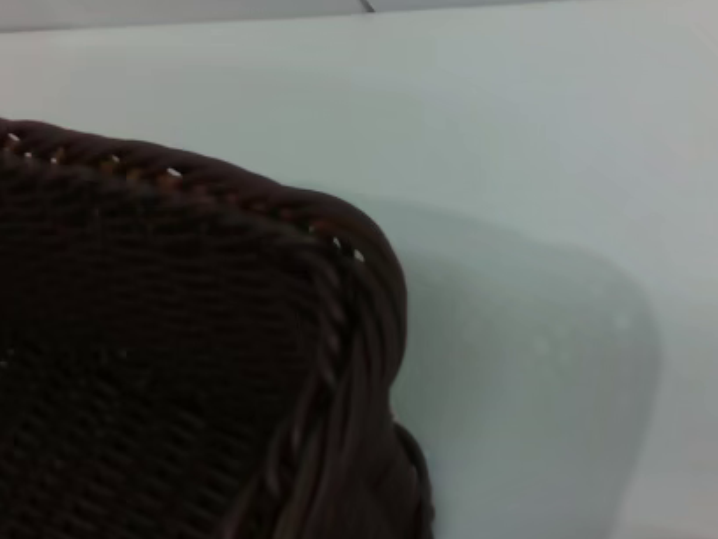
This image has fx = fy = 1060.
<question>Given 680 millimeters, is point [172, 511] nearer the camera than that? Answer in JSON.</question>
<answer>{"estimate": true}</answer>
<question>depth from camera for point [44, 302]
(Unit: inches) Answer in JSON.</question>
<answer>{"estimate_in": 13.5}</answer>
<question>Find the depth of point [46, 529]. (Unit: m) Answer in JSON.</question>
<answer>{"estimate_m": 0.323}</answer>
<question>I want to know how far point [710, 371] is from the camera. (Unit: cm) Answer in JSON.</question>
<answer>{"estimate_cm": 25.8}</answer>
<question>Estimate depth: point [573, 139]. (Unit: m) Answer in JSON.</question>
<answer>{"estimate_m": 0.317}</answer>
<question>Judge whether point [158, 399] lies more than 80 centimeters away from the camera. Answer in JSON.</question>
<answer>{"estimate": false}</answer>
